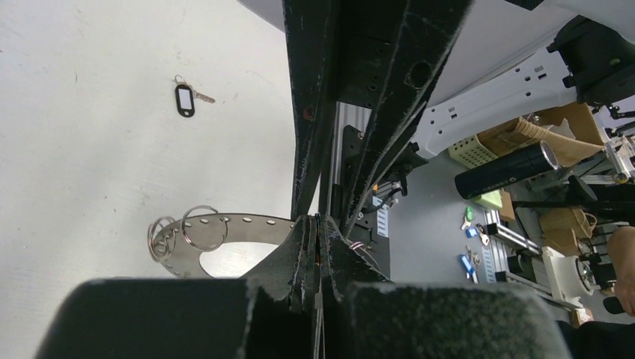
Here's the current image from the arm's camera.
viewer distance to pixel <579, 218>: 133.0 inches.
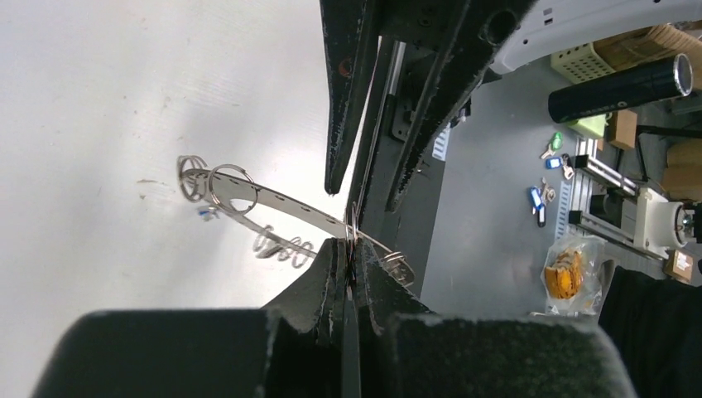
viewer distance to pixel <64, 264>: 12.9 inches.
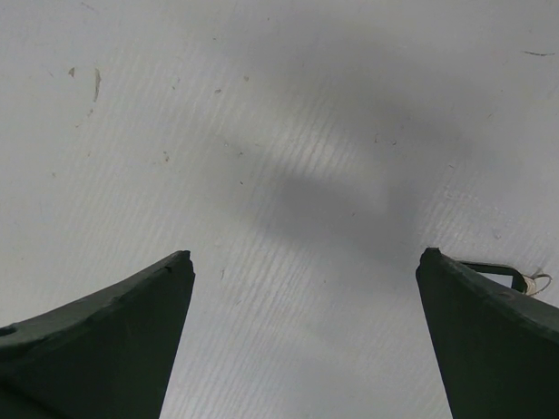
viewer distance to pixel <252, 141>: 8.5 inches.
